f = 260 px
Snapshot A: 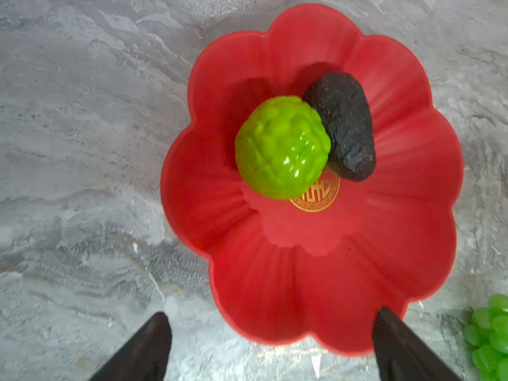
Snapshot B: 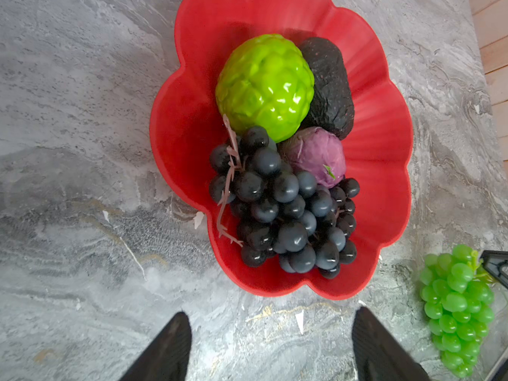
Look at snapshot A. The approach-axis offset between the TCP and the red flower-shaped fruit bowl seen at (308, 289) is 8.8 cm.
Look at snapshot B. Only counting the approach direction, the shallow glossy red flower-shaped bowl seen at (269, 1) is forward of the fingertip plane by 18.9 cm.
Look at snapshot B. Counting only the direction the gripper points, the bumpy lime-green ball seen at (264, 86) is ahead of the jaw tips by 11.2 cm.
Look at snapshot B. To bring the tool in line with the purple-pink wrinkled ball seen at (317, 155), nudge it right.
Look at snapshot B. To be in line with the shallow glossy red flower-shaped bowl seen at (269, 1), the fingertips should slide 0.2 cm right.
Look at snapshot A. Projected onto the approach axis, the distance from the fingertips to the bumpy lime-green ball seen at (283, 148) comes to 9.8 cm.
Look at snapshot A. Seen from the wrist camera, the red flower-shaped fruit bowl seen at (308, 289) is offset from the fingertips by 3.3 cm right.
